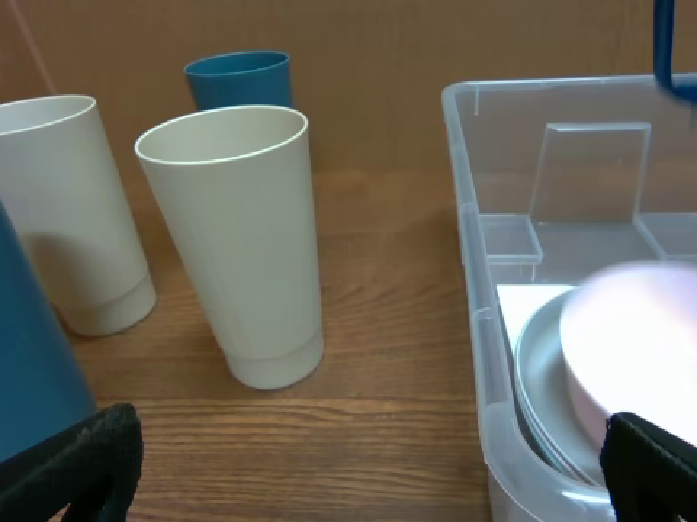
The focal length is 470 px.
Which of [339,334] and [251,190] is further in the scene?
[339,334]

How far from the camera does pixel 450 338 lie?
340mm

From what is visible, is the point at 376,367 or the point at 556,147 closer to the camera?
the point at 376,367

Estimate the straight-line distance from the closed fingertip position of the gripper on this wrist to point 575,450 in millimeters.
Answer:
193

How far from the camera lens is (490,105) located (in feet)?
1.343

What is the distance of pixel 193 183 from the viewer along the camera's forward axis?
223 millimetres

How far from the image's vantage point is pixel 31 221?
1.030 feet

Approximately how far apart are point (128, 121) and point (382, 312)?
0.444 meters

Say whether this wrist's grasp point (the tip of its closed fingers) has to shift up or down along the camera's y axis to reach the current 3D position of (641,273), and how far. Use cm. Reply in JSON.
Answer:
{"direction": "up", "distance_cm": 2.6}

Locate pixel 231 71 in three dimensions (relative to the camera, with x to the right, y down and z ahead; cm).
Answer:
(-10.8, -17.6, 44.4)

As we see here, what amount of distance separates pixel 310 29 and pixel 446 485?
47.8 centimetres

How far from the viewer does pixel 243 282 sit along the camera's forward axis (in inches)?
10.25

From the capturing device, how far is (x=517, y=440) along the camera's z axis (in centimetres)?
13.1

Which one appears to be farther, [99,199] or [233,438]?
[99,199]

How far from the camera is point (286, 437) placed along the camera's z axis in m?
0.286

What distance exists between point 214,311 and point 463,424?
163mm

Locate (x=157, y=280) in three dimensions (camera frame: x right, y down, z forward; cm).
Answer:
(-17.5, 1.8, 44.4)

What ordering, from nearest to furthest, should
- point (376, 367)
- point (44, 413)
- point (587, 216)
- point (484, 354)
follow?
point (484, 354) → point (44, 413) → point (376, 367) → point (587, 216)

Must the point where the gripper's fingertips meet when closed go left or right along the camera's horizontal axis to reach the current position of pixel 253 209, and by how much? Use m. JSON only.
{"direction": "left", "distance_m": 0.051}

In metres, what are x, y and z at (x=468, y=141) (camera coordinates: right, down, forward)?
(0.110, -0.110, 0.426)

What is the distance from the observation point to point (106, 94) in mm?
595

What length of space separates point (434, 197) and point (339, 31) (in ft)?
0.701

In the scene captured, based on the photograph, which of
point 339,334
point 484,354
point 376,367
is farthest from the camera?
point 339,334

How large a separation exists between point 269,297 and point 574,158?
313 millimetres

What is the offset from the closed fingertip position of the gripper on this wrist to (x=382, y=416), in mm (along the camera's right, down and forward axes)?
(17, 63, 196)

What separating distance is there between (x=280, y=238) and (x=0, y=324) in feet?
0.436

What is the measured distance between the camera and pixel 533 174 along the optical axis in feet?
1.433
